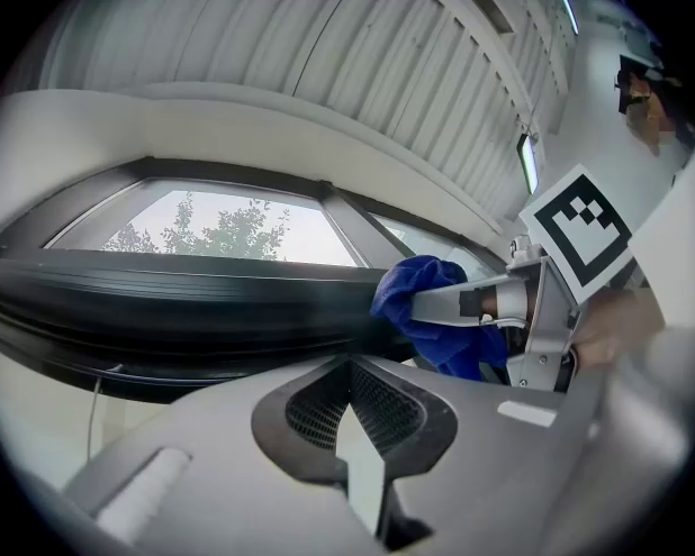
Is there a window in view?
Yes, there is a window with a dark frame in view.
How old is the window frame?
Can't tell from a photo.
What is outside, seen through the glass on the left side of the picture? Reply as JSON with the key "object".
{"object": "tree"}
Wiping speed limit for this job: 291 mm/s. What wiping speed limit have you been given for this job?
The wiping speed limit is 291 mm/s.
Find the distance between the cloth at x=442, y=346 and the camera. A rough figure will do. Answer in a sentence.
The picture puts the cloth at x=442, y=346 at a depth of 13 centimetres.
